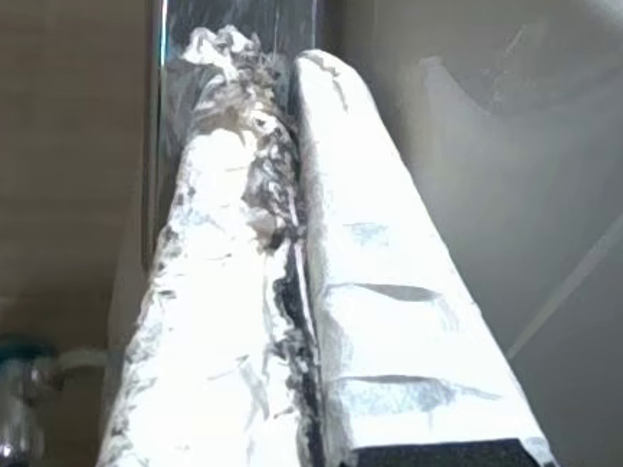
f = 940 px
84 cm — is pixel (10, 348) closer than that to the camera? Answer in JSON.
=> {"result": true}
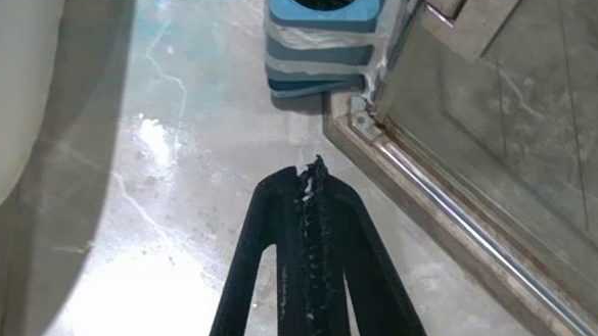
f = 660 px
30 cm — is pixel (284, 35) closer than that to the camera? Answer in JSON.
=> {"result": false}
